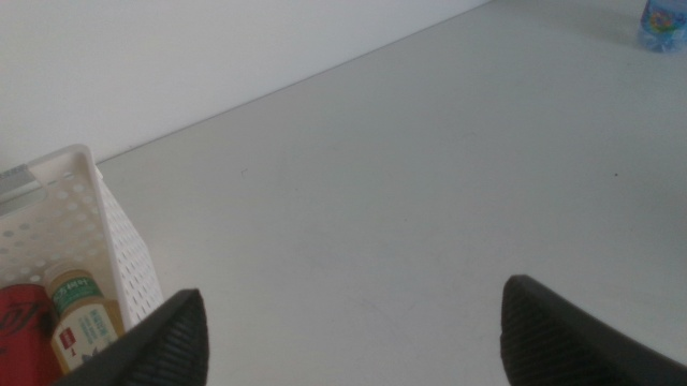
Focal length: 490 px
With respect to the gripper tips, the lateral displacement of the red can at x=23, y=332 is 27.3 cm to the left.
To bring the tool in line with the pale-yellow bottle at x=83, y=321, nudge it left.
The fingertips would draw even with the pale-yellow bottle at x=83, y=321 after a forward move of 23.6 cm.
